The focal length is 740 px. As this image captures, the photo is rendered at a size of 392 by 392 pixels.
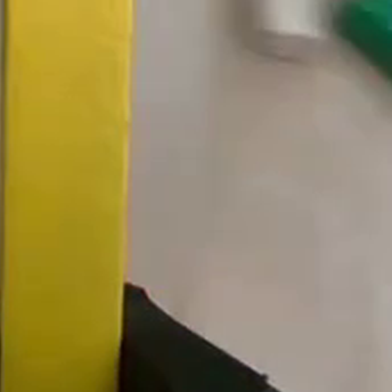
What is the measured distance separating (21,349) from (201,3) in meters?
0.291

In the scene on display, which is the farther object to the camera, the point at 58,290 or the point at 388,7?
the point at 388,7

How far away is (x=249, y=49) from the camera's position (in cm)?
34.5

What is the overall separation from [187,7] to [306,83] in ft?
0.208

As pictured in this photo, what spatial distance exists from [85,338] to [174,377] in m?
0.015

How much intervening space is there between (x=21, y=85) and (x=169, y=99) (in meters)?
0.234

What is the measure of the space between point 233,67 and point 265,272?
0.333ft

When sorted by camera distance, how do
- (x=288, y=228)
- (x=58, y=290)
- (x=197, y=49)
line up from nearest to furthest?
1. (x=58, y=290)
2. (x=288, y=228)
3. (x=197, y=49)

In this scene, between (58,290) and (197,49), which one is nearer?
(58,290)

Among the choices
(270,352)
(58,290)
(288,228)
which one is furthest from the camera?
(288,228)

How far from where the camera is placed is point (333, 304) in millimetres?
278

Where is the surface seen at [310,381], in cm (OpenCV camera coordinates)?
(3.5, 6.0, 25.8)

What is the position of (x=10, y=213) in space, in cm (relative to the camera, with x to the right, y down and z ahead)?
(-2.1, 0.2, 8.4)

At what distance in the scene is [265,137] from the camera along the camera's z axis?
31.6 centimetres

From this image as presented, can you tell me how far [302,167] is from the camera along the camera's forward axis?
31.2 centimetres

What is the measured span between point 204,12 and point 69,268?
282mm

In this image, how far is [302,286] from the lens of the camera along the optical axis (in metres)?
0.278

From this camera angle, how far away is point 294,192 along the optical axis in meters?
0.303

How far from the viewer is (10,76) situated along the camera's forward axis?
82 millimetres

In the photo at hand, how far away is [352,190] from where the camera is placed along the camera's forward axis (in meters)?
0.311

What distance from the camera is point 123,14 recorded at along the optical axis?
8.5cm

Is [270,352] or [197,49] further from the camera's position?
[197,49]

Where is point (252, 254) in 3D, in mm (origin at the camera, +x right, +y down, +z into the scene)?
(18, 21, 281)
